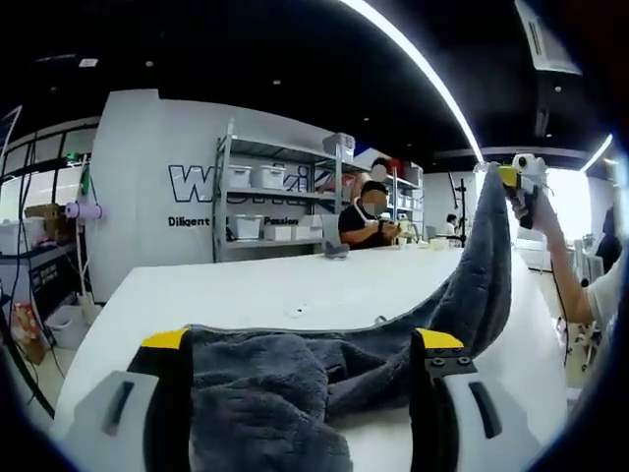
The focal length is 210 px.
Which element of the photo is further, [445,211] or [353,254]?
[445,211]

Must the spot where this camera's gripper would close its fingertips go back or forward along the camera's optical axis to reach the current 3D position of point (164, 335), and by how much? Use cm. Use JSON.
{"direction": "back", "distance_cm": 4.3}

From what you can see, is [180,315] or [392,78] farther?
[392,78]

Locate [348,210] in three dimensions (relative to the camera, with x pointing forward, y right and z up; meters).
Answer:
(1.661, 0.324, 0.219)

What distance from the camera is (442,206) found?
5116 millimetres

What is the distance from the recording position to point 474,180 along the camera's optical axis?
4.321m

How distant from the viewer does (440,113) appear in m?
2.526

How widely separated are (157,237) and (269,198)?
1.601 meters

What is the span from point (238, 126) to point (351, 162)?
5.666 feet

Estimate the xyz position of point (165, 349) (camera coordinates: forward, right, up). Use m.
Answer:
(0.070, -0.068, -0.053)

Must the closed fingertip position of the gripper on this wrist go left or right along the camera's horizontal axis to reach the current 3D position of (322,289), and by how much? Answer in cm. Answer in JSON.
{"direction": "right", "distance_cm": 4.4}

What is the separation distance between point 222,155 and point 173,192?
2.505 ft

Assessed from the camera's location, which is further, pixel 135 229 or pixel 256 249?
pixel 256 249

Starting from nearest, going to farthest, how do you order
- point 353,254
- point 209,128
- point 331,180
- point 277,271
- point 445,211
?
point 277,271 → point 353,254 → point 209,128 → point 331,180 → point 445,211

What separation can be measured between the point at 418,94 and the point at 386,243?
2392 millimetres

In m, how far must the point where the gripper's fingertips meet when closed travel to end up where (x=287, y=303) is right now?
0.382

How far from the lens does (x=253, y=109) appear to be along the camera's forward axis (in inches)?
99.99

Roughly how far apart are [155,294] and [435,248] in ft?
5.645

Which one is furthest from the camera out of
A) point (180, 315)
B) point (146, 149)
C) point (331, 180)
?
point (331, 180)

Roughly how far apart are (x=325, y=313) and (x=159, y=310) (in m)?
0.385

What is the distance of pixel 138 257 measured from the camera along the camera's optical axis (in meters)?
1.765

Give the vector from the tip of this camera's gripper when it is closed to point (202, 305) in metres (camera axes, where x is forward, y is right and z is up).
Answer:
(0.308, -0.251, -0.111)

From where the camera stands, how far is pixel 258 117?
2611 mm

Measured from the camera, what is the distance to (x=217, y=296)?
1.634 ft

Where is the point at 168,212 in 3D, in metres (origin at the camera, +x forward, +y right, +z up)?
(2.020, -1.644, 0.292)

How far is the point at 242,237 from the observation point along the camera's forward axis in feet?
7.295

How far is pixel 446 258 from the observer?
1061 mm
